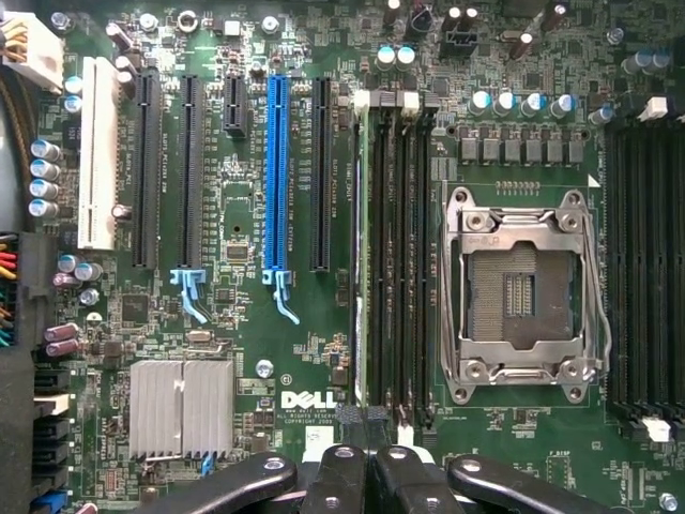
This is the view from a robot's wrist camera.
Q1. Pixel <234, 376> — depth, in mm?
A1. ~197 millimeters

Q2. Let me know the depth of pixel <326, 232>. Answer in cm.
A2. ~19.5 centimeters

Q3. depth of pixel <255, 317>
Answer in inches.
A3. ~7.8 inches

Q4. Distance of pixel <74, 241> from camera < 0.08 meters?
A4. no

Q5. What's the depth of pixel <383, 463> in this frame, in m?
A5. ~0.095 meters

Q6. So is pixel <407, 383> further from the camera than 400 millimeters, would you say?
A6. no

